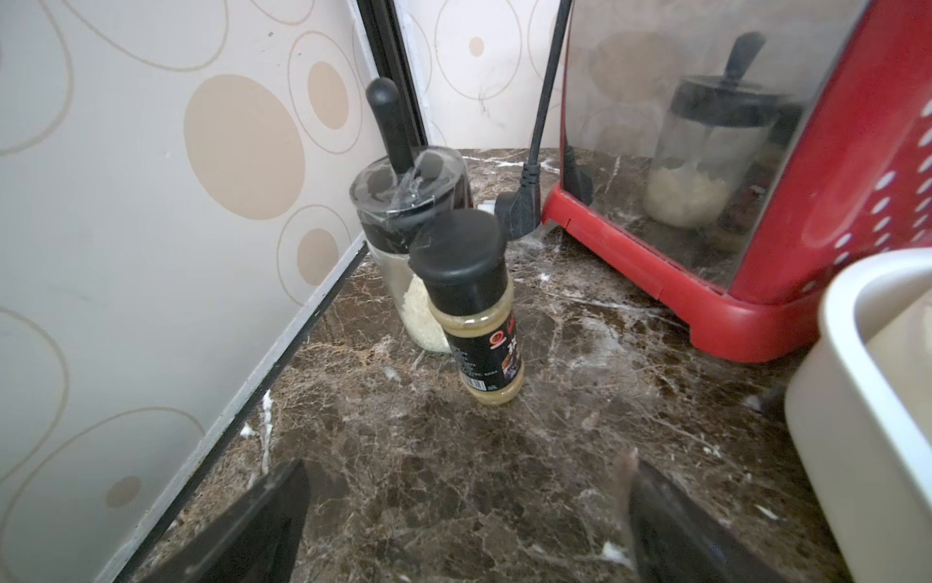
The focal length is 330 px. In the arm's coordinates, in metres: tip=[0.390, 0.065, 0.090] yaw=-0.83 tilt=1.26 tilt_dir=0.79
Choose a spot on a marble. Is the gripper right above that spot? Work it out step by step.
Marble: at (461, 490)
Going straight down, the gripper lands at: (491, 538)
Error right in the image ≈ -0.014 m
Error up in the image ≈ 0.020 m
Image right, in the arm's axes = (cos(yaw), sin(yaw)) = (cos(-0.83), sin(-0.83)) = (0.675, -0.738)
Image up, in the arm's axes = (-sin(yaw), cos(yaw)) = (0.738, 0.675)
Move = error right × image right + error up × image up = -0.014 × (0.675, -0.738) + 0.020 × (0.738, 0.675) = (0.005, 0.024) m
New position = tip + move = (0.390, 0.065) + (0.005, 0.024) = (0.395, 0.089) m
Distance to move = √(0.005² + 0.024²) = 0.025 m
Lined up (within 0.02 m)? 0.025 ≥ 0.02, so no
